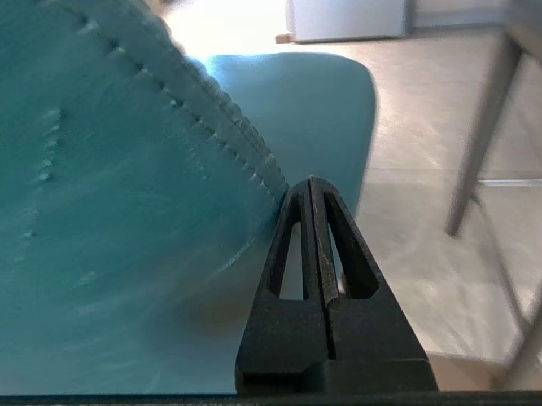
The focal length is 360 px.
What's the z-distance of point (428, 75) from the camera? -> 1.657 m
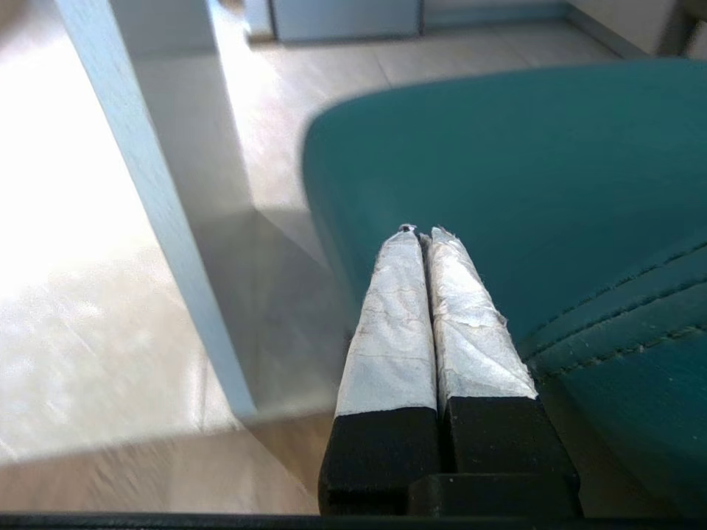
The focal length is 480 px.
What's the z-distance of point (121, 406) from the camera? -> 0.917 m
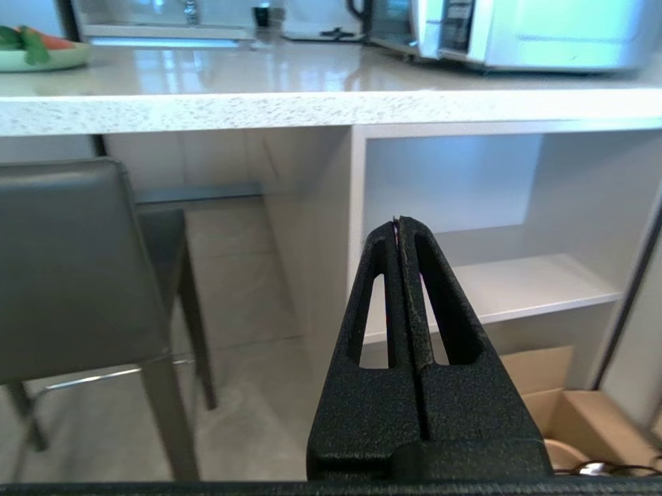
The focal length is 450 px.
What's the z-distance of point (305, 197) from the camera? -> 1.019 m
